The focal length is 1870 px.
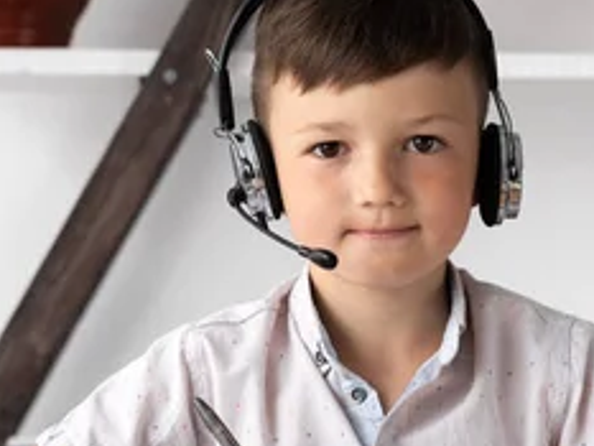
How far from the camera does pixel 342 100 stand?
133 centimetres

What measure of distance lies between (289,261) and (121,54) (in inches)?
16.6

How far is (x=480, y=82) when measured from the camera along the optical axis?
4.60 ft

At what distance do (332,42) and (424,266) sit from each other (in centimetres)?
17

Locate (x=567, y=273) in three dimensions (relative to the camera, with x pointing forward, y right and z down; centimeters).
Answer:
(248, 36, 7)

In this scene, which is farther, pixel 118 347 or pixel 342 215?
pixel 118 347

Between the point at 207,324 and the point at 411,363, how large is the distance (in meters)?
0.16

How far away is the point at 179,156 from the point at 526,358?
1072 mm

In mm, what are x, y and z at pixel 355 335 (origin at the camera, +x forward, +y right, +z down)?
(1455, 46, 88)

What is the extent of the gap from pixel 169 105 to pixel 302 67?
833 millimetres

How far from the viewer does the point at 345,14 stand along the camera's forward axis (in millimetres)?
1345

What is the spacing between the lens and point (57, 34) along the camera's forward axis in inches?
87.9

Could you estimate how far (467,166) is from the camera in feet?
4.46

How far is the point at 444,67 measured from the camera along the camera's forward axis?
1.35 meters

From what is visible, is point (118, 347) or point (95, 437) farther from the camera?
point (118, 347)

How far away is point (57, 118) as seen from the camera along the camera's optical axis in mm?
2467

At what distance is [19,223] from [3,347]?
0.29m

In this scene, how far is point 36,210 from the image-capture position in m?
2.47

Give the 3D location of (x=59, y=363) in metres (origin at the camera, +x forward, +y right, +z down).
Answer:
(2.47, -0.31, 0.19)

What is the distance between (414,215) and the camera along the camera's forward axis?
1329mm
